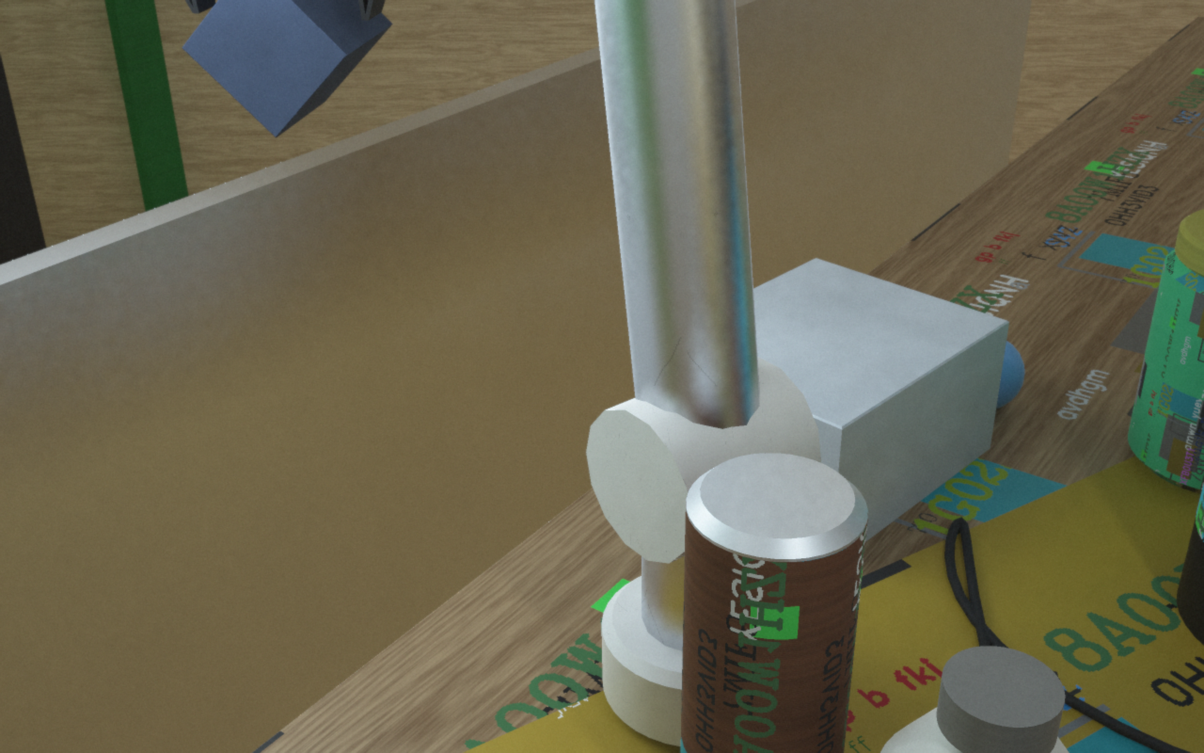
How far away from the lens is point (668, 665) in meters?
0.458

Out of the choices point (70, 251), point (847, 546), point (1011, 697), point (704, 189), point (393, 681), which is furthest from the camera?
point (70, 251)

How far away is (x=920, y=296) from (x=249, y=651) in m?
0.425

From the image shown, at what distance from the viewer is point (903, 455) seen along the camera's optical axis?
1.903ft

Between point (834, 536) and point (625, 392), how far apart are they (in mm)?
660

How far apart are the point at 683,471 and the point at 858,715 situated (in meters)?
0.141

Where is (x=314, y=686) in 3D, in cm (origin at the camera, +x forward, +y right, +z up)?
(79.9, -17.8, -19.2)

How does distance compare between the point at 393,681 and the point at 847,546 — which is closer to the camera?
the point at 847,546

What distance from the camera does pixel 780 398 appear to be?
438 mm

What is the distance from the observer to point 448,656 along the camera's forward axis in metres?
0.518

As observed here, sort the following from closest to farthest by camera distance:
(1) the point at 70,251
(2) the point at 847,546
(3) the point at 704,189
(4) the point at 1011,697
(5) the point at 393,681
1. (4) the point at 1011,697
2. (2) the point at 847,546
3. (3) the point at 704,189
4. (5) the point at 393,681
5. (1) the point at 70,251

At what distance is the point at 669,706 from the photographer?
45.8 cm

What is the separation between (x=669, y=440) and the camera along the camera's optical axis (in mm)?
413

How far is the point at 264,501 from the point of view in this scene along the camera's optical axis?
71.9 centimetres

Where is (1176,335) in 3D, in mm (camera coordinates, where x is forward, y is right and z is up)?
(589, 263, 19)

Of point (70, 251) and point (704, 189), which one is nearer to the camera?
point (704, 189)

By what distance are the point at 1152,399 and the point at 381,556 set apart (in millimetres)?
464

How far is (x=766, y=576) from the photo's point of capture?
35.8 centimetres

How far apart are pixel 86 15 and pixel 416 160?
232.8 centimetres

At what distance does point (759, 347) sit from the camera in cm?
59.4

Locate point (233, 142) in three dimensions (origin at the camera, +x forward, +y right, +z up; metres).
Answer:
(2.878, -0.823, 0.523)

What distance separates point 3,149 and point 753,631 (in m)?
2.010
